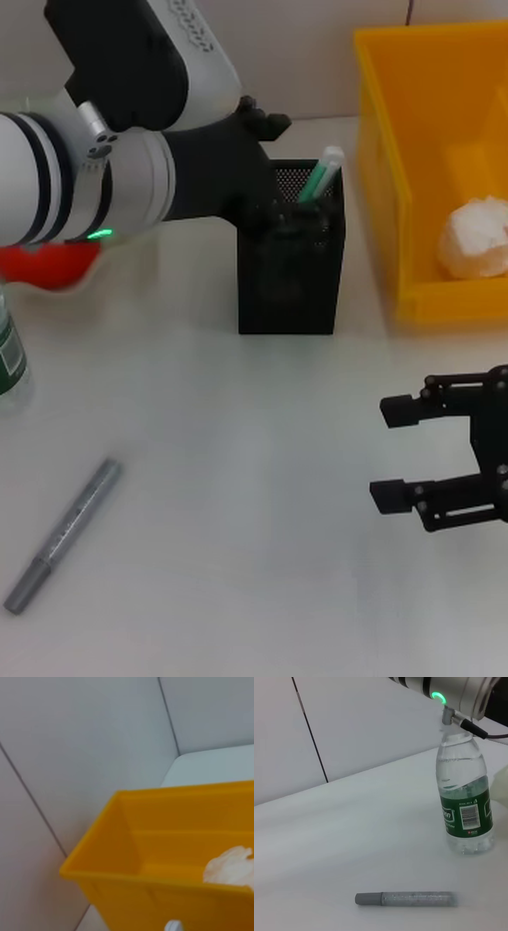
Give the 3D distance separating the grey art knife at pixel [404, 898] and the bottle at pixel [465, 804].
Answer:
12.8 cm
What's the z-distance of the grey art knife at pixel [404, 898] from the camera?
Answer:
37.8 cm
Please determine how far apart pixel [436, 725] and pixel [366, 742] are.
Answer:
18.4 cm
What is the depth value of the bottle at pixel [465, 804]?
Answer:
40.5 cm
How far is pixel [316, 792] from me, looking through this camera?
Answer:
80.7 cm
